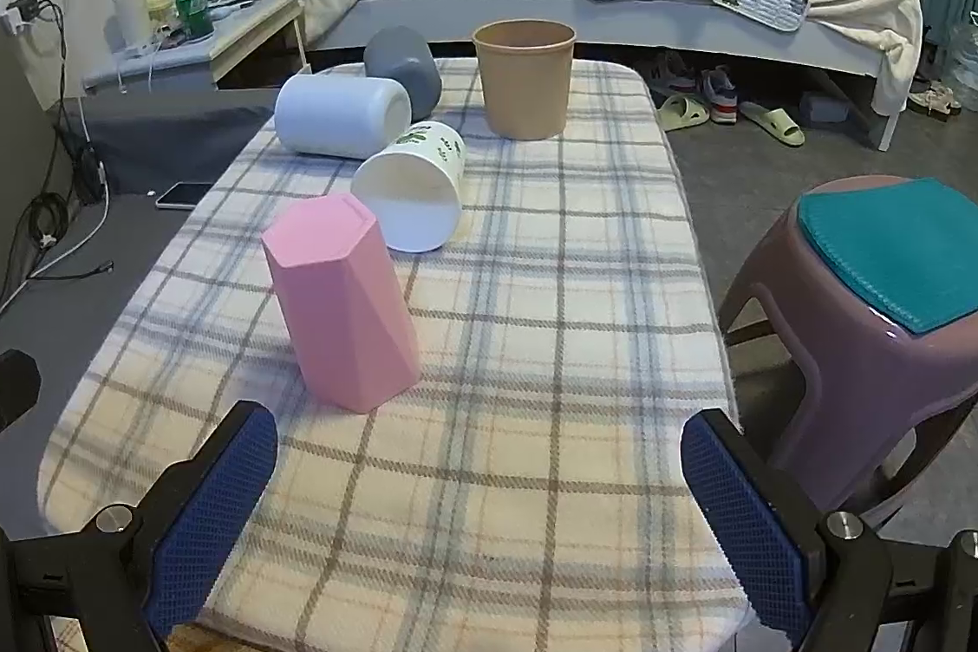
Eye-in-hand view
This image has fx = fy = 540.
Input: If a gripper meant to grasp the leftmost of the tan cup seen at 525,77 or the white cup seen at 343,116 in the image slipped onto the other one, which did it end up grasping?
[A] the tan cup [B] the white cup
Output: A
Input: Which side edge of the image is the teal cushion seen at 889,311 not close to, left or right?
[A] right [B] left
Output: B
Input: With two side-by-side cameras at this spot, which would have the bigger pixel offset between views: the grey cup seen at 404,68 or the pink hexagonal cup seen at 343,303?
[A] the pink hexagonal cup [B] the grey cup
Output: A
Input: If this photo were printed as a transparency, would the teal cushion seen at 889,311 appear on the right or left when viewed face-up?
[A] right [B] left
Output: A
